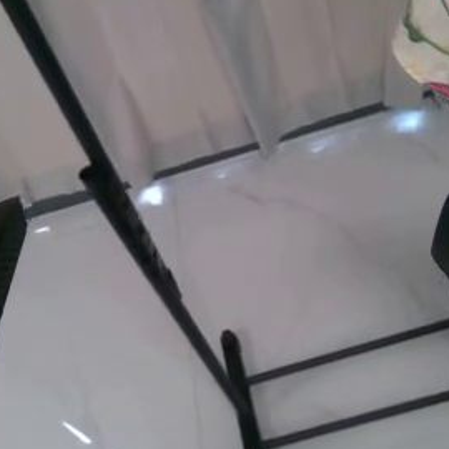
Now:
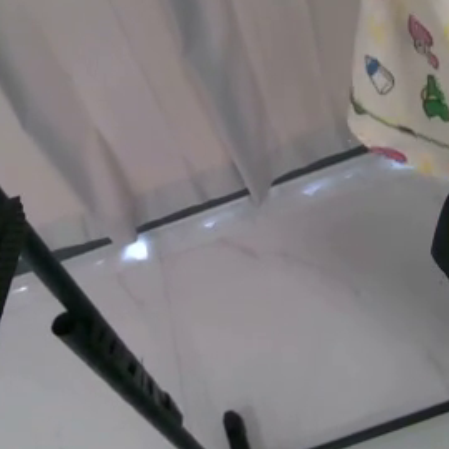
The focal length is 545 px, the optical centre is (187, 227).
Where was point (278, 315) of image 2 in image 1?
[277, 252]
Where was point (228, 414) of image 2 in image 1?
[225, 333]
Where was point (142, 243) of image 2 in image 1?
[157, 189]
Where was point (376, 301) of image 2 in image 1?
[367, 242]
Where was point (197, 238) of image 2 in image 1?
[207, 185]
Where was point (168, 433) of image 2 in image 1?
[167, 300]
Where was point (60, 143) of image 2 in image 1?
[88, 87]
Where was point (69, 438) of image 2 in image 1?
[81, 351]
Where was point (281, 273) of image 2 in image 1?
[283, 217]
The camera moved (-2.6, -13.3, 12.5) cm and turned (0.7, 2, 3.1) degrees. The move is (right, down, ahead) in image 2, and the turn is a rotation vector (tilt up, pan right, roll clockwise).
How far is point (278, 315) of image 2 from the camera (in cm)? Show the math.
In image 1: (277, 252)
Lens distortion: small
With the camera's turn undone = (277, 252) rotated by (-0.7, -2, -3.1) degrees = (259, 254)
Parallax in y = 254 - 315 = -61 px
Pixels from centre = 254 - 227 = 27 px
Depth = (focal length · move down - pixels from centre · move ahead) / parallax = (545 · (-13.3) - 27 · 12.5) / (-61) = (-7248.5 - 337.5) / (-61) = -7586 / (-61) = 124.4 cm
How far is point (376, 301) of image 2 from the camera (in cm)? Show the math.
In image 1: (367, 242)
Lens distortion: small
With the camera's turn undone = (367, 242) rotated by (-0.7, -2, -3.1) degrees = (347, 239)
Parallax in y = 239 - 301 = -62 px
Pixels from centre = 239 - 227 = 12 px
Depth = (focal length · move down - pixels from centre · move ahead) / parallax = (545 · (-13.3) - 12 · 12.5) / (-62) = (-7248.5 - 150) / (-62) = -7398.5 / (-62) = 119.3 cm
